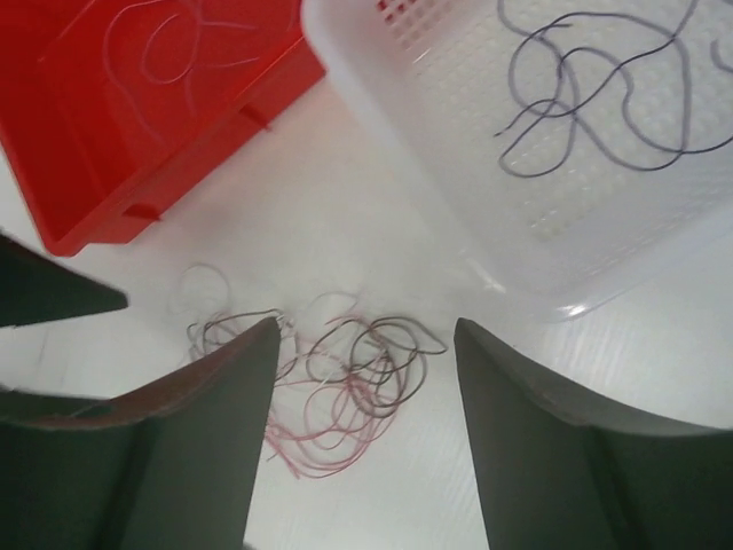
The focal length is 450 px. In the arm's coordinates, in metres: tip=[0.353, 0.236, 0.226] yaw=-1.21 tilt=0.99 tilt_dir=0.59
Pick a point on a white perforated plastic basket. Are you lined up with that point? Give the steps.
White perforated plastic basket: pixel (561, 241)
Going straight down, the gripper lands at: (458, 317)
Gap right in the picture: about 0.079 m
Gap up in the picture: about 0.058 m
Picture right, in the arm's axes = (cos(yaw), sin(yaw)) = (cos(-1.21), sin(-1.21)) = (0.353, -0.936)
Picture up, in the arm's axes = (-sin(yaw), cos(yaw)) = (0.936, 0.353)
Move = gap right * picture right + gap up * picture up = 0.079 * (0.353, -0.936) + 0.058 * (0.936, 0.353) = (0.082, -0.053) m
Goal = tip + move = (0.353, 0.236) + (0.082, -0.053) = (0.435, 0.183) m
Length of the move = sqrt(0.082^2 + (-0.053)^2) = 0.098 m
Lined up (within 0.02 m)? 0.098 >= 0.02, so no
